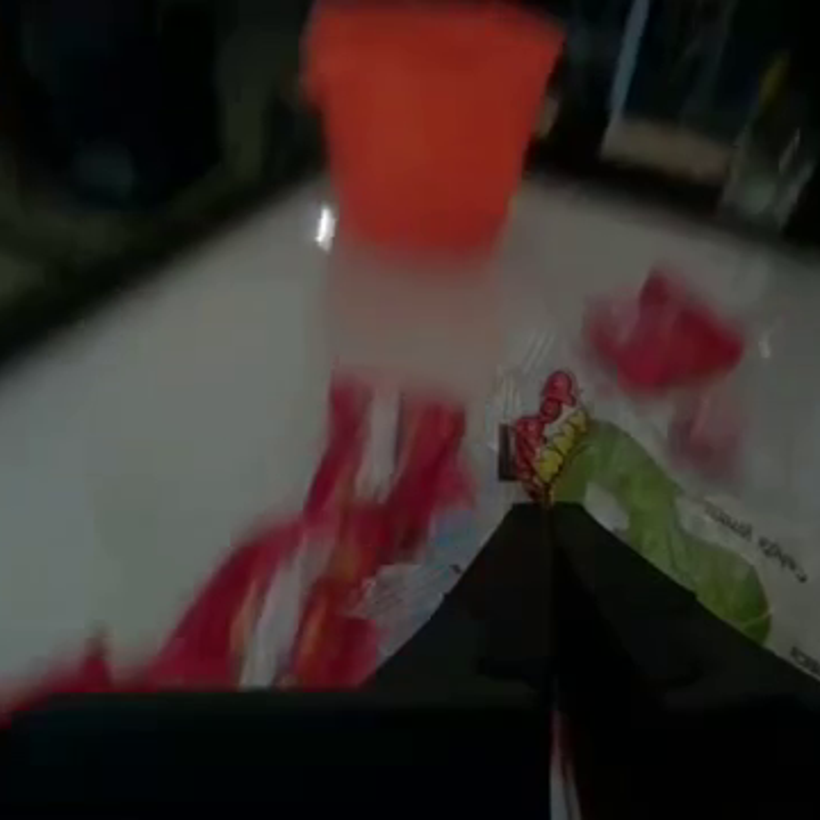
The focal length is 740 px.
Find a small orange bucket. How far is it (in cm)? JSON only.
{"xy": [427, 76], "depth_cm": 37.0}
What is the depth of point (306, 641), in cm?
22.4
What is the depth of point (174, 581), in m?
0.255
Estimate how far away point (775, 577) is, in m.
0.291
